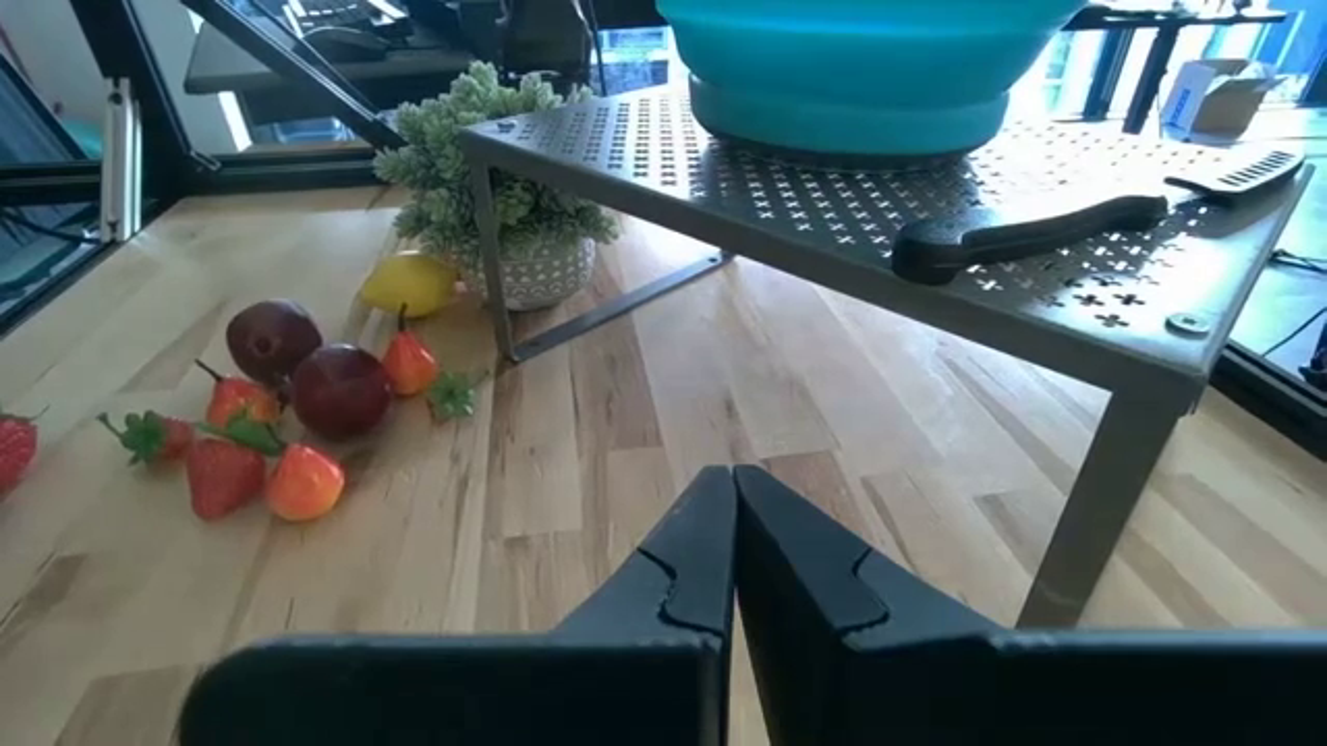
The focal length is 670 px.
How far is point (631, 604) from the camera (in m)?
0.062
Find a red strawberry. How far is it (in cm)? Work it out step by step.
Position in the image: (222, 465)
Opposite edges: (226, 440), (226, 514)
Apparent size = 514 − 440 = 74 px
Physical size ≈ 3.3 cm
Distance = focal length × physical size / apparent size = 670 × 3.3 / 74 = 29.9 cm
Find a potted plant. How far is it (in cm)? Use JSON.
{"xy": [554, 224], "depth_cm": 39.8}
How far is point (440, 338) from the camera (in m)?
0.428
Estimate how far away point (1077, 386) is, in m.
0.381
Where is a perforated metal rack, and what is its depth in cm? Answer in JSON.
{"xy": [1112, 309], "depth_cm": 17.6}
